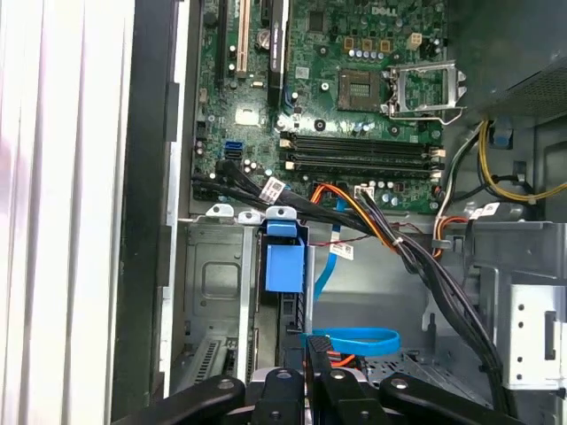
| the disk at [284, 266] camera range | 19.7 cm |
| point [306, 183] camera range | 33.8 cm |
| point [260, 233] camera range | 20.2 cm |
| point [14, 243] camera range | 33.8 cm |
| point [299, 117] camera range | 34.3 cm |
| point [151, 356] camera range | 17.6 cm |
